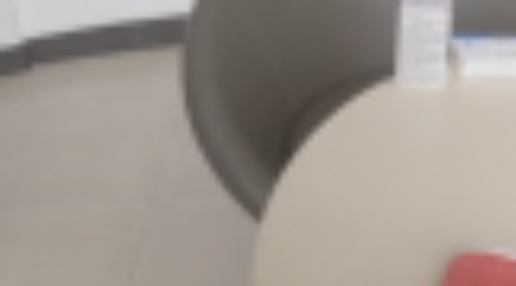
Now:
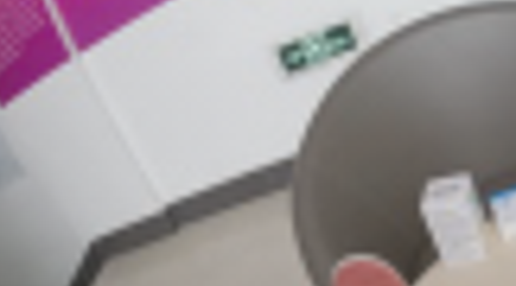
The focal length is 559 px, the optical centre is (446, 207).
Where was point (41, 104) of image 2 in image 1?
out of view
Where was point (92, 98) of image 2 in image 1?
out of view
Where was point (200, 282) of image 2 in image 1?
[38, 125]
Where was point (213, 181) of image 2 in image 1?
[76, 24]
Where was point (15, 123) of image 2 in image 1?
out of view
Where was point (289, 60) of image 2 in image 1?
out of view
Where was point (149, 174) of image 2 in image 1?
[18, 4]
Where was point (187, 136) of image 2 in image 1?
out of view
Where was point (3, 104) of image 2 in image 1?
out of view
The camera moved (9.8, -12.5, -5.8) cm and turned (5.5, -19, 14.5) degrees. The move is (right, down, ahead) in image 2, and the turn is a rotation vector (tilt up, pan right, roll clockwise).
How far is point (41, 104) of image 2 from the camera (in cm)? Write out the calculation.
Same point in image 1: out of view, so can't triangulate
Estimated depth ≈ 218.6 cm
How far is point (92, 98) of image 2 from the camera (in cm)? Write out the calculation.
Same point in image 1: out of view, so can't triangulate
Estimated depth ≈ 222.3 cm
